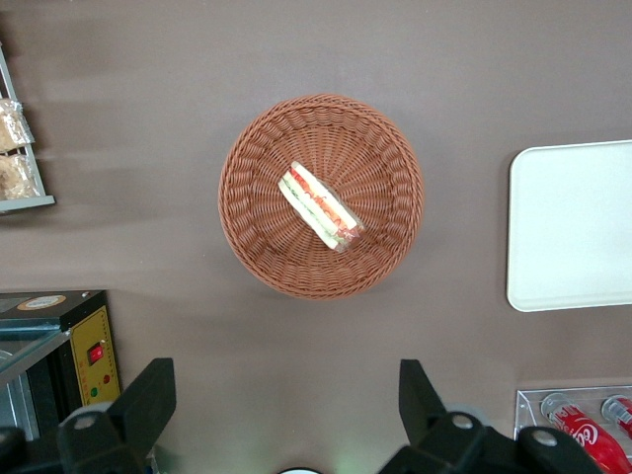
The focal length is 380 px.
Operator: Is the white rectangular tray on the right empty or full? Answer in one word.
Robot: Empty
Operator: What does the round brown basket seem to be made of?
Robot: It seems to be made of woven wicker.
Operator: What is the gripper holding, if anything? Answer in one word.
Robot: Nothing
Operator: From the camera, how far is the basket at x=257, y=237?
Robot: 59.8 centimetres.
